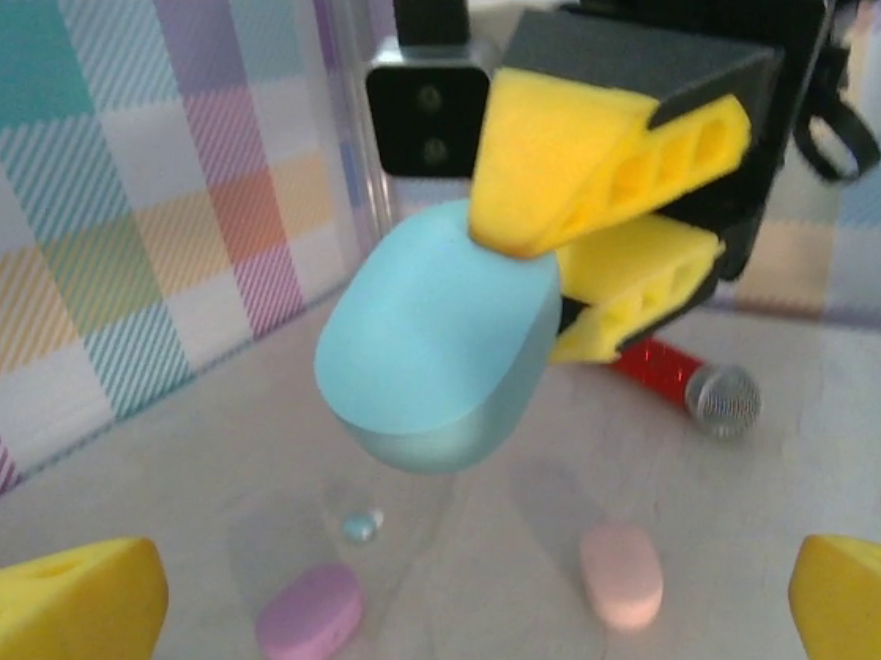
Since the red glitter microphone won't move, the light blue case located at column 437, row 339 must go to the right in the image to meet it.
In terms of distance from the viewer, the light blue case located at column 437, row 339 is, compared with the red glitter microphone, closer.
